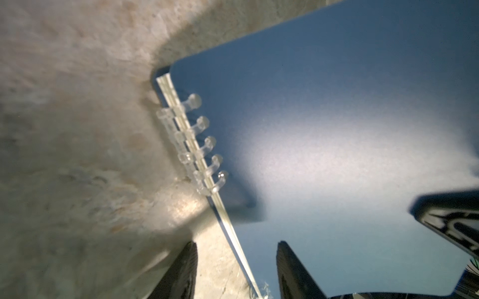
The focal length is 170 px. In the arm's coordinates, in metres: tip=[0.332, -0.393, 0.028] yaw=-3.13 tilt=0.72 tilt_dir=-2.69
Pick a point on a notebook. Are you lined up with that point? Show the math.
Notebook: at (333, 105)
Going straight down, the gripper lands at: (218, 230)
Gap right in the picture ≈ 0.028 m
Gap up in the picture ≈ 0.073 m
Picture right, in the arm's axes = (cos(yaw), sin(yaw)) = (cos(-3.13), sin(-3.13)) = (-1.000, -0.012)
Picture up, in the arm's axes = (-sin(yaw), cos(yaw)) = (0.012, -1.000)
Move = gap right · picture right + gap up · picture up = 0.028 · (-1.000, -0.012) + 0.073 · (0.012, -1.000) = (-0.027, -0.073) m
Goal = tip + move = (0.332, -0.393) + (-0.027, -0.073) = (0.305, -0.466) m
Length of the move = √((-0.027)² + (-0.073)²) = 0.078 m
Lined up (within 0.02 m)? 0.078 ≥ 0.02, so no
